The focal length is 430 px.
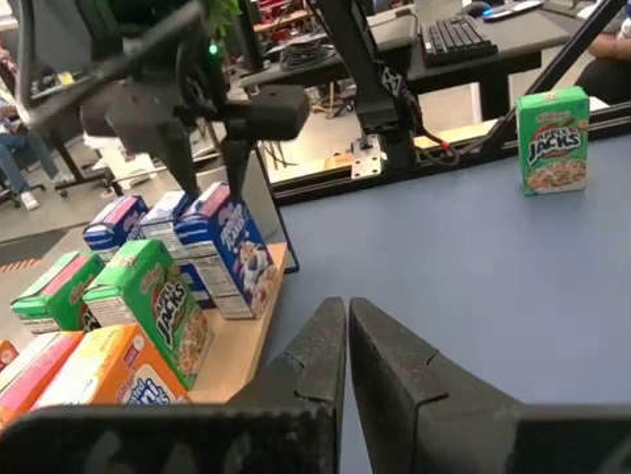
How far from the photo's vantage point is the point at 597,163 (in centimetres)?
58.5

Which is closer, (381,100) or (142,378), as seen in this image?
(142,378)

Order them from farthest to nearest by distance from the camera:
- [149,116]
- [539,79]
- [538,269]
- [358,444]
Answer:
[539,79], [538,269], [358,444], [149,116]

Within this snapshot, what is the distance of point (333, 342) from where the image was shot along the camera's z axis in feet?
0.255

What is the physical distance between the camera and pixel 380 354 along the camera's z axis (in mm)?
74

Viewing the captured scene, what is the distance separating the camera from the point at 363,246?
0.573m

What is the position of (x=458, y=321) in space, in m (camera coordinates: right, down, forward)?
(0.140, 0.083, 0.420)

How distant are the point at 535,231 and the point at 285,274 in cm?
31.0

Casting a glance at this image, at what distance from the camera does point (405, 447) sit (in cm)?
6.2

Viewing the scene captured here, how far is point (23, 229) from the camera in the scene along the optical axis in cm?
356.4

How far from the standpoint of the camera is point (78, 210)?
3.595 m

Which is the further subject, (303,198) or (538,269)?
(303,198)

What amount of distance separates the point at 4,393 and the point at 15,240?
3894 millimetres

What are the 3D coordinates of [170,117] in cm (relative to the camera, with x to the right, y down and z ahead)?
(-10.0, -8.1, 28.9)

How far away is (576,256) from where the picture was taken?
45.1 centimetres

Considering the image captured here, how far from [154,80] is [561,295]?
404 millimetres

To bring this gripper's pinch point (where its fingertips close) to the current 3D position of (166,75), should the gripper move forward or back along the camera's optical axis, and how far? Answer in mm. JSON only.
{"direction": "forward", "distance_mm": 187}

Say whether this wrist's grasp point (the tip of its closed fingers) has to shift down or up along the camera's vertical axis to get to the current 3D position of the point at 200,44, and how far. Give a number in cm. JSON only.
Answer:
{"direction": "up", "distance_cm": 15.9}

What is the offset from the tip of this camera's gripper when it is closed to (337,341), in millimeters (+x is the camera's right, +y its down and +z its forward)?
(-4, -1, -31)

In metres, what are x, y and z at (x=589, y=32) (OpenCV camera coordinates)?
(0.367, -0.274, 0.575)

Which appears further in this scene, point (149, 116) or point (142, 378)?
point (149, 116)

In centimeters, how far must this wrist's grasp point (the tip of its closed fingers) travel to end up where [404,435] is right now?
4.8

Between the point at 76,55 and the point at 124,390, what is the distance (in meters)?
0.202

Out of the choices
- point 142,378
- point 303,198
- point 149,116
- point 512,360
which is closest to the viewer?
point 142,378

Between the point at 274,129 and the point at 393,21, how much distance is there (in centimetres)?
100.6

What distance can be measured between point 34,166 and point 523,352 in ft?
16.249

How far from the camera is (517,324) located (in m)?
0.397
